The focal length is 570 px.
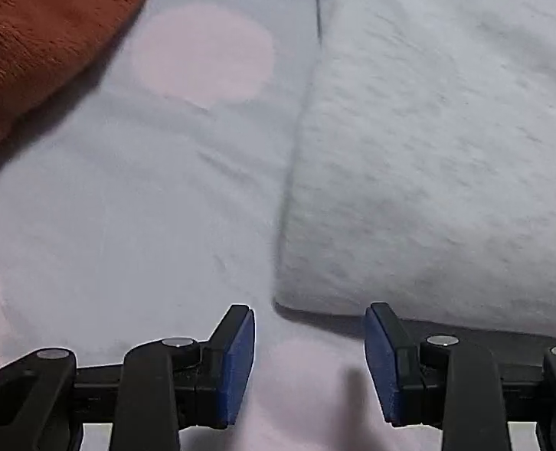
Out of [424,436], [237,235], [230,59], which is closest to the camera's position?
[424,436]

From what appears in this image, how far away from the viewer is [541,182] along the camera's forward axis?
0.581 ft

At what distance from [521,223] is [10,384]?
0.15m

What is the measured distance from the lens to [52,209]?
0.20m

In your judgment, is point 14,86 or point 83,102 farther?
point 83,102

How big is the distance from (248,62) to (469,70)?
0.318 feet

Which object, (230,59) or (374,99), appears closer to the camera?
(374,99)

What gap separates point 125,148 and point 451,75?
128mm

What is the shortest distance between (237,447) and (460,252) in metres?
0.09

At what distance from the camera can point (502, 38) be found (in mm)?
218

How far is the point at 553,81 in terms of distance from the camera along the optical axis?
206 mm

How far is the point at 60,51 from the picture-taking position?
19.7cm

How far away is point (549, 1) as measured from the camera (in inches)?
9.56

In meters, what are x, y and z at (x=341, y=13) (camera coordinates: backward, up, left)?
(-0.215, 0.085, -0.025)

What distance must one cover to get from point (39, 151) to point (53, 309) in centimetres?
6.8

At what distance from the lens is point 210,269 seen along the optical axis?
19.0 centimetres

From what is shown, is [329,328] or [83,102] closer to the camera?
[329,328]

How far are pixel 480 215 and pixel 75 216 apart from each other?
13.8 cm

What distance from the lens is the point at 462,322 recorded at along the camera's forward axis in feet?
0.56

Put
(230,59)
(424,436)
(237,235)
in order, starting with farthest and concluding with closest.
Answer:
1. (230,59)
2. (237,235)
3. (424,436)

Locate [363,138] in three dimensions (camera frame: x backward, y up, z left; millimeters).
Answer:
(-177, 27, -27)

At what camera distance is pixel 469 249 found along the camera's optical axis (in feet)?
0.54

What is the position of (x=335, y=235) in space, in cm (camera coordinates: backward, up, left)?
(-16.9, -0.3, -1.7)
